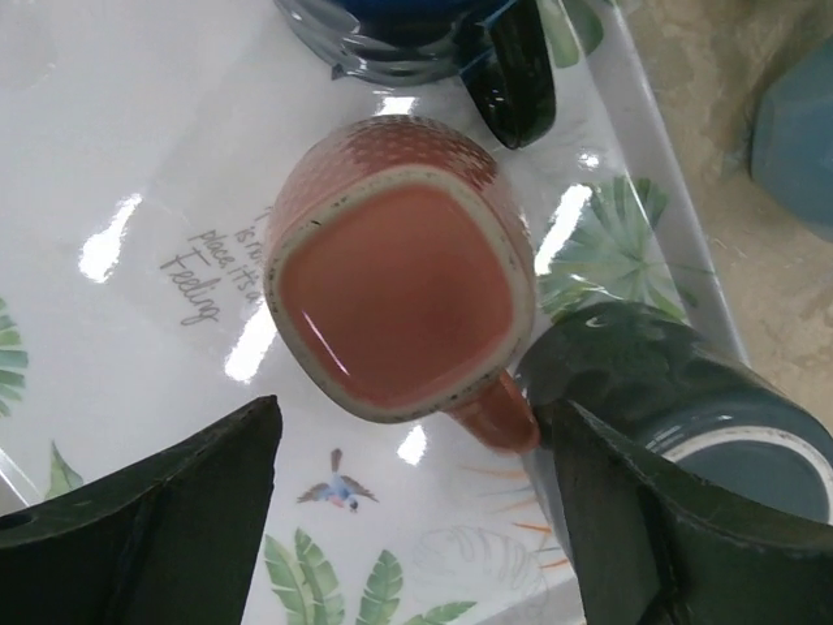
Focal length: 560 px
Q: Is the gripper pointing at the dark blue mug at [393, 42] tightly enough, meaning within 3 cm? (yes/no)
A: No.
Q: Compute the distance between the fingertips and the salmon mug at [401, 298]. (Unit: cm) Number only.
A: 4.7
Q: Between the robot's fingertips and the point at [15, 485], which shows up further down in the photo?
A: The point at [15, 485].
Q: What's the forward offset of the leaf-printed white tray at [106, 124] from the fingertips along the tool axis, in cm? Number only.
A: 9.9
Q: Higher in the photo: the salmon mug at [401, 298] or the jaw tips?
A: The salmon mug at [401, 298].
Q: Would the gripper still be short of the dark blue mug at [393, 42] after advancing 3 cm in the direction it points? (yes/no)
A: Yes.
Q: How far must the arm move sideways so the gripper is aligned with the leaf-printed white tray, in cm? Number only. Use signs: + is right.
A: -11.0
